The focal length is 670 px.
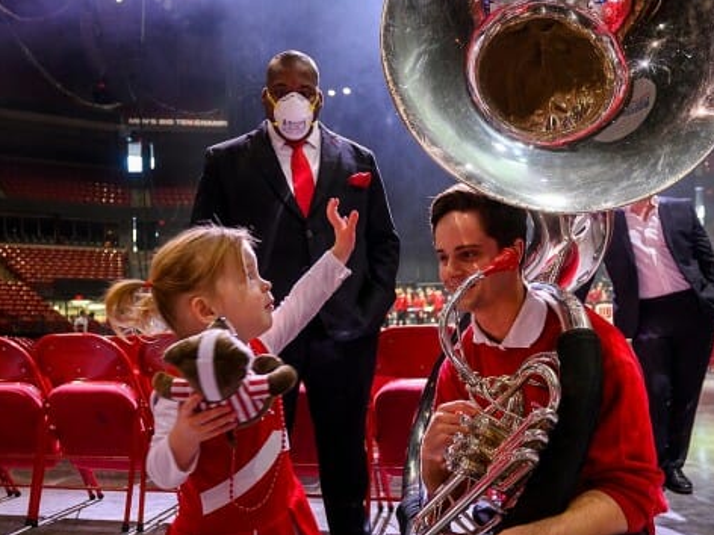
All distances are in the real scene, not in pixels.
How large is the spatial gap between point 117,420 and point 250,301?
6.43 feet

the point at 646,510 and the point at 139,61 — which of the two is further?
the point at 139,61

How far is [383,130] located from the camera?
43.0 feet

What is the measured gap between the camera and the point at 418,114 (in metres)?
1.59

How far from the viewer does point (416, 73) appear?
1661mm

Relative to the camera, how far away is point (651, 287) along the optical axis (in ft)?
11.1

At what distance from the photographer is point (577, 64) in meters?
1.68

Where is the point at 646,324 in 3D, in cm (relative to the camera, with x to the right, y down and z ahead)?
(148, 30, 337)

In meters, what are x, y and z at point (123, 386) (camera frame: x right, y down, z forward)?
(-1.06, 0.55, 2.97)

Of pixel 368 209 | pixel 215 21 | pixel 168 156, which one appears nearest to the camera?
pixel 368 209

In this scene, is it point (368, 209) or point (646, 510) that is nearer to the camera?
point (646, 510)

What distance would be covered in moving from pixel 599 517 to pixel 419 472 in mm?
371

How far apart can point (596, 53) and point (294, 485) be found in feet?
4.06

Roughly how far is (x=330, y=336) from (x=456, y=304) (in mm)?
997

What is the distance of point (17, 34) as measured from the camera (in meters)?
22.5

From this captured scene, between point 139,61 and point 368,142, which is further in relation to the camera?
point 139,61

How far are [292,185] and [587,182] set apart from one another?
46.3 inches

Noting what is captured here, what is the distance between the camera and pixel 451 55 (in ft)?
5.58

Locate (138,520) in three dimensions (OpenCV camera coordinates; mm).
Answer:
(-1040, 1214, 3048)

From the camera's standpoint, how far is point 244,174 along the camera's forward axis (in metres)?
2.43

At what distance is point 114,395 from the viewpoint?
287 cm

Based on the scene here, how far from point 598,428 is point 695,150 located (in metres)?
0.64

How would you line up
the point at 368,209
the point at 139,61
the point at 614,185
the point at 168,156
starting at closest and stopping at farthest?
1. the point at 614,185
2. the point at 368,209
3. the point at 139,61
4. the point at 168,156
